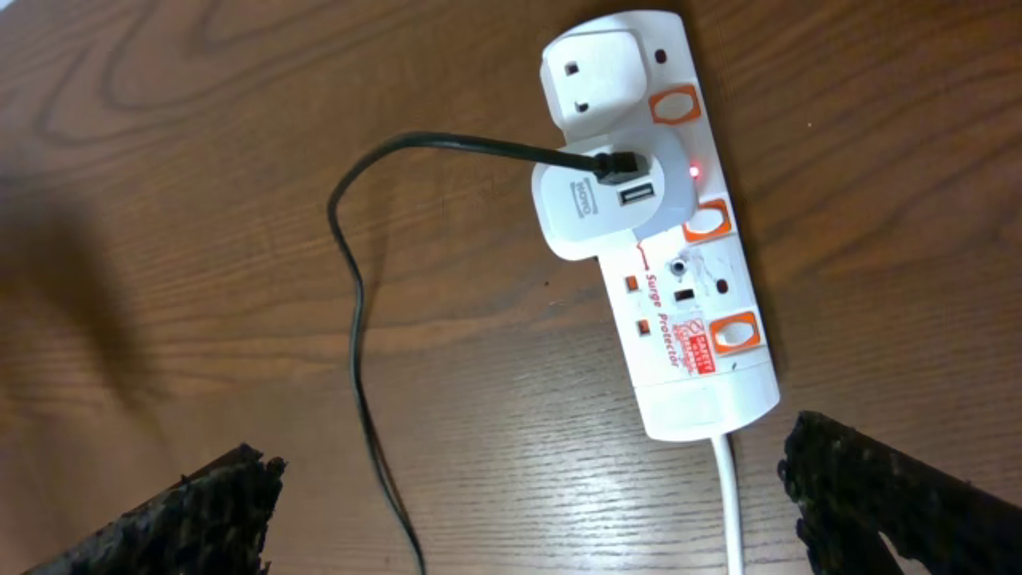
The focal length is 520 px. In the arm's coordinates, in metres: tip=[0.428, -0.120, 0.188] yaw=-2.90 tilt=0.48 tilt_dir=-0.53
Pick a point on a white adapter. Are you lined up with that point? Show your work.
White adapter: at (618, 79)
Going straight down, the gripper lands at: (629, 324)
Gap right in the picture: about -0.007 m
Gap up in the picture: about 0.115 m
Picture right, in the arm's axes = (cos(yaw), sin(yaw)) = (cos(-2.90), sin(-2.90)) = (-0.971, -0.239)
Picture up, in the arm's axes = (-sin(yaw), cos(yaw)) = (0.239, -0.971)
Move = gap right * picture right + gap up * picture up = -0.007 * (-0.971, -0.239) + 0.115 * (0.239, -0.971) = (0.034, -0.110) m
New position = tip + move = (0.428, -0.120) + (0.034, -0.110) = (0.462, -0.230) m
Distance to move = sqrt(0.034^2 + (-0.110)^2) = 0.115 m
Lined up (within 0.02 m)? 0.115 >= 0.02, so no
